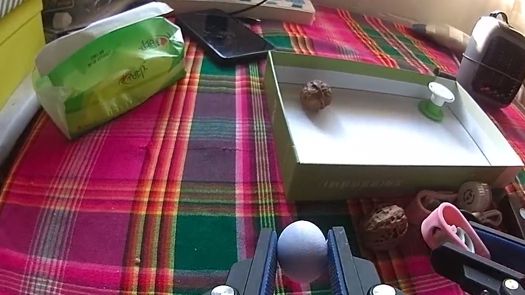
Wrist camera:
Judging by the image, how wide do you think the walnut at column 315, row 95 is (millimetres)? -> 28
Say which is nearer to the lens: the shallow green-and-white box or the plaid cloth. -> plaid cloth
